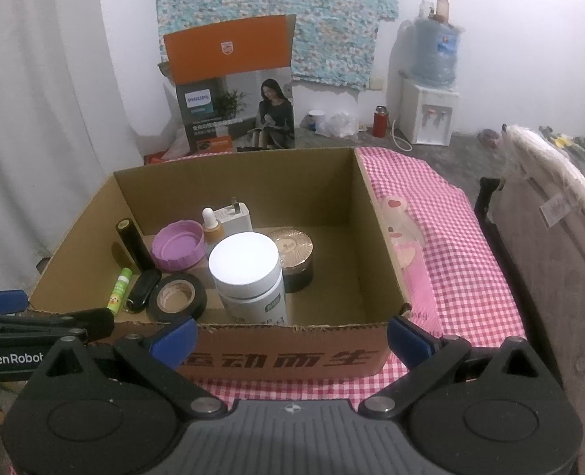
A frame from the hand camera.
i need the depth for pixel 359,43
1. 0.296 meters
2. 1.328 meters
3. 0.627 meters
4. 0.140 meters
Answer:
2.
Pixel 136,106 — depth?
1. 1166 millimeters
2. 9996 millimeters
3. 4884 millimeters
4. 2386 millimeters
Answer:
1.
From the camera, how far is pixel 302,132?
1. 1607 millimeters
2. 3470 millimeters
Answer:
1.
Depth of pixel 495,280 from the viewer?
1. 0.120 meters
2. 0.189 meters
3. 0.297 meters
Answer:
3.
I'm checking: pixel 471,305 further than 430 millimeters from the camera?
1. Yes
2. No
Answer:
2.
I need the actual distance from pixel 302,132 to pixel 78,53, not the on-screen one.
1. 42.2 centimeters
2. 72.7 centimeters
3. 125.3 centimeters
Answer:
3.
